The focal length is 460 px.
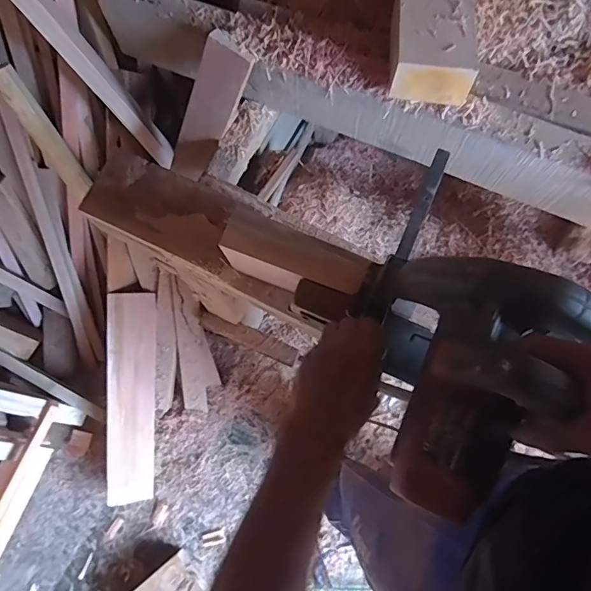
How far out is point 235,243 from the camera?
550mm

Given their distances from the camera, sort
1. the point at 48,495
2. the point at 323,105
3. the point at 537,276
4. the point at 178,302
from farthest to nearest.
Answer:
the point at 48,495
the point at 178,302
the point at 323,105
the point at 537,276

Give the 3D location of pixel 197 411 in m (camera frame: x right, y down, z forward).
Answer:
(-0.266, 0.314, 1.241)

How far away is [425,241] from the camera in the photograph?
1.290 m

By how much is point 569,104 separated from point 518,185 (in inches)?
5.32

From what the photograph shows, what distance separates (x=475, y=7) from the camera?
72.9cm

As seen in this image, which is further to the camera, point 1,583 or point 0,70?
point 1,583

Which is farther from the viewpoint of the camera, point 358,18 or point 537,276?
point 358,18

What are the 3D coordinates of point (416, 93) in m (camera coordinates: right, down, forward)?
(0.178, -0.295, 0.670)

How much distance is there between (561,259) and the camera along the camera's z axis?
1.221 m

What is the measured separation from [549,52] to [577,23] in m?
0.049

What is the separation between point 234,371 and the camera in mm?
1270

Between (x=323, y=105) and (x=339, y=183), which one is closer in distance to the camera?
(x=323, y=105)

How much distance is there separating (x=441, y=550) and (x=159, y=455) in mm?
942

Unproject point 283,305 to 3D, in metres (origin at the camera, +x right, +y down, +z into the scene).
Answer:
(-0.017, 0.014, 0.657)

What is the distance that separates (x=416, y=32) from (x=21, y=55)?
0.738 m

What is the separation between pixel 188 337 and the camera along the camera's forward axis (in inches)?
44.00

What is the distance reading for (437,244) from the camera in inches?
50.54

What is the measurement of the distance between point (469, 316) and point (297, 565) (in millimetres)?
256

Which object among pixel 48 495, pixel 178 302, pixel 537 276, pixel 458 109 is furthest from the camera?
pixel 48 495

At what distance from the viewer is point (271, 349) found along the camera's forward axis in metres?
1.026

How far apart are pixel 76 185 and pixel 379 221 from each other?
0.763 metres

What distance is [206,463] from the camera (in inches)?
48.00
